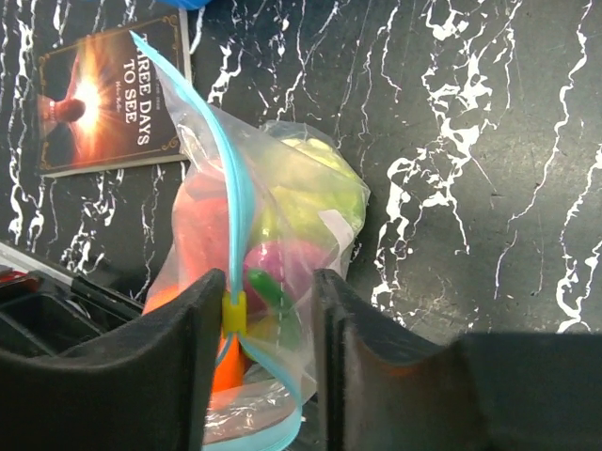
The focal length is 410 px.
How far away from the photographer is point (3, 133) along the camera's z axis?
50.7 cm

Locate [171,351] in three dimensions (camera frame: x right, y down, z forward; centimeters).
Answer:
(-2.6, 2.5, 8.1)

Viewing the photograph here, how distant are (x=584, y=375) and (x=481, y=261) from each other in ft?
0.993

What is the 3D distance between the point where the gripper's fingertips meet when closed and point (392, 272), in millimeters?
210

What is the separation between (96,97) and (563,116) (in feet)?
1.429

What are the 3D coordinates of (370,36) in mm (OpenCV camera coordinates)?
(56, -153, 331)

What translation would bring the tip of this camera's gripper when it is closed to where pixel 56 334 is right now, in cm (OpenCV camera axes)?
(-9.2, 2.8, 2.1)

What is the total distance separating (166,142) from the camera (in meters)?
0.399

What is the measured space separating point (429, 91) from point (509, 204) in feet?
0.342

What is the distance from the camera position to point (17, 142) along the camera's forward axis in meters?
0.499

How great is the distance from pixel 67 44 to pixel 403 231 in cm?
42.5

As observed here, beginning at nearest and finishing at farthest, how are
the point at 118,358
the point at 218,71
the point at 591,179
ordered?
the point at 118,358
the point at 591,179
the point at 218,71

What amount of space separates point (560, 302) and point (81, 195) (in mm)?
480

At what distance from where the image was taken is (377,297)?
13.56 inches

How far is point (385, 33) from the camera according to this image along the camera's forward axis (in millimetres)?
326

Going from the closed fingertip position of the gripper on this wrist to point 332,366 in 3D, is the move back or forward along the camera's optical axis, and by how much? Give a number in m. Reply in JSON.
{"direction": "back", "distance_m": 0.052}

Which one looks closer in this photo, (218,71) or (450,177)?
(450,177)

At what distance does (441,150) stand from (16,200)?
1.671 feet

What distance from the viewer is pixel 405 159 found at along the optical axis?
32.8cm

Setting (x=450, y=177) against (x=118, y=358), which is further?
(x=450, y=177)

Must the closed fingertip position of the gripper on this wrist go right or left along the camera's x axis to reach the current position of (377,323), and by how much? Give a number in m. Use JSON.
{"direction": "right", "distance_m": 0.030}

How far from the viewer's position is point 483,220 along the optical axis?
0.310 meters

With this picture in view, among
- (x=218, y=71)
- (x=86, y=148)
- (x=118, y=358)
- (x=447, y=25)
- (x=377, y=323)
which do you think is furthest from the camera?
(x=86, y=148)

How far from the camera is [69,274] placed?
1.581ft

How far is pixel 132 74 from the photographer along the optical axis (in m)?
0.416

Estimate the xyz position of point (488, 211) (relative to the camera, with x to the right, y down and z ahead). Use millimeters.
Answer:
(140, -10, 308)

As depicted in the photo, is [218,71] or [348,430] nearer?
[348,430]
